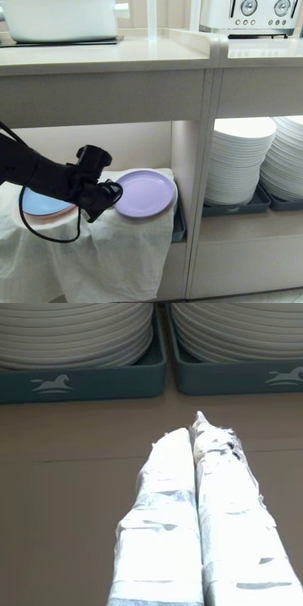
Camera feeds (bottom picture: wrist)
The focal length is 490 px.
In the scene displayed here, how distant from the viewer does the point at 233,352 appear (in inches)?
21.64

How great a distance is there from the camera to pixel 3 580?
622 millimetres

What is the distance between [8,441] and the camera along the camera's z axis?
0.503 meters

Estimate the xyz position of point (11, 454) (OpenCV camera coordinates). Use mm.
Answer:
(-144, 1, 492)

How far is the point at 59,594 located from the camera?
649 mm

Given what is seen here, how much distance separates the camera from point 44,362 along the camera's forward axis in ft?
1.738

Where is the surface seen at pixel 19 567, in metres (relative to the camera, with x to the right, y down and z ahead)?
(-0.169, 0.144, 0.606)

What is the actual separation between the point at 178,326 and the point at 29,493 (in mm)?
271

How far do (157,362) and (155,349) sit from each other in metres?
0.029

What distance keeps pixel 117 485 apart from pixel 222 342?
0.656 ft

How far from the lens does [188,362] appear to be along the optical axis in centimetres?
53.2

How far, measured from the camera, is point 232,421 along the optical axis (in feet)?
1.715

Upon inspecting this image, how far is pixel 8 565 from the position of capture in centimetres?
60.2

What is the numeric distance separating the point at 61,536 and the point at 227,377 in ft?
0.880

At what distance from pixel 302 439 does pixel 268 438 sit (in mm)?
36

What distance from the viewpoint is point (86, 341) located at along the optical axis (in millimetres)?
526

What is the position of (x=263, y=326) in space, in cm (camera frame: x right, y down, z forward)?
(12.0, -13.7, 52.0)

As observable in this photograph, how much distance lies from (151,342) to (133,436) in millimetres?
156
